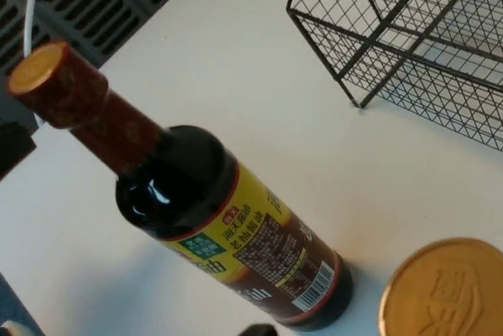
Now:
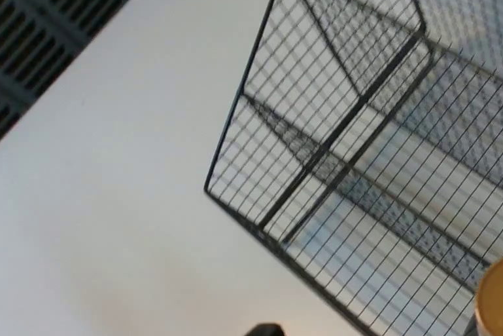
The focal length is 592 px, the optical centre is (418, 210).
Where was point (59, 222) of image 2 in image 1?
hidden
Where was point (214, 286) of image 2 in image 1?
[288, 159]
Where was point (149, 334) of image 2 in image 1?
hidden
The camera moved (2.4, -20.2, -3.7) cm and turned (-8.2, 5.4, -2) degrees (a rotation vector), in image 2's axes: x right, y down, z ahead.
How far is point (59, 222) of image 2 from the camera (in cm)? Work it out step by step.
Match in image 1: hidden, so can't triangulate
Depth by eye ≈ 64.5 cm
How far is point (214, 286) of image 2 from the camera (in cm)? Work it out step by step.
Match in image 1: (288, 159)
Lens distortion: small
Without the rotation = (288, 159) rotated by (8.2, -5.4, 2) degrees = (228, 64)
Shift in y = 64 − 286 = -222 px
Pixels from centre = 64 − 210 = -146 px
Depth = (focal length × move down − pixels from centre × move ahead) / shift = (592 × (-20.2) − (-146) × (-3.7)) / (-222) = (-11958.4 − 540.2) / (-222) = -12498.6 / (-222) = 56.3 cm
